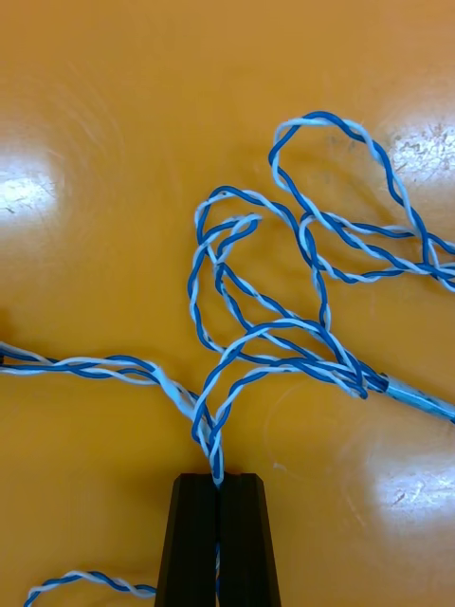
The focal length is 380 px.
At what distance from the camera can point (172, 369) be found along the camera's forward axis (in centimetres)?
9.5

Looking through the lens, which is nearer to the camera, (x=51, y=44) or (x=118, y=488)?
(x=51, y=44)

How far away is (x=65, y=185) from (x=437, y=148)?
0.09 m

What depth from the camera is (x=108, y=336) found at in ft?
0.30

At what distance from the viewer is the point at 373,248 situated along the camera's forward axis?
0.276 ft

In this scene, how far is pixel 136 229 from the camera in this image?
87 millimetres

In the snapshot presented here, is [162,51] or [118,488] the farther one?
[118,488]

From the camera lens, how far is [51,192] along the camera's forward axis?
0.279ft

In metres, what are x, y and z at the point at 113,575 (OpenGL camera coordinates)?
(-0.031, -0.080, -0.108)

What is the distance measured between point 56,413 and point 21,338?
2.2cm

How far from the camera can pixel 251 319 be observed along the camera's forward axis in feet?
0.30

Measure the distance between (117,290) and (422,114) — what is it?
0.267 feet

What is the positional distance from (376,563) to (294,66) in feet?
0.45

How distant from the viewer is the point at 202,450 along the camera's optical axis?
0.329 feet

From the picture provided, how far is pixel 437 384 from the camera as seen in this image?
3.84 inches

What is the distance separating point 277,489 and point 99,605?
0.07 metres

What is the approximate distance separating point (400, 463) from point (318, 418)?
0.092ft

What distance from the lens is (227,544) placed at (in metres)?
0.08

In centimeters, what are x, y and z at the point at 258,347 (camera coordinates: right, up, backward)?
(1.0, -1.1, -9.4)

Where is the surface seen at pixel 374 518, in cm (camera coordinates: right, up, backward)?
(4.5, -6.2, -10.7)
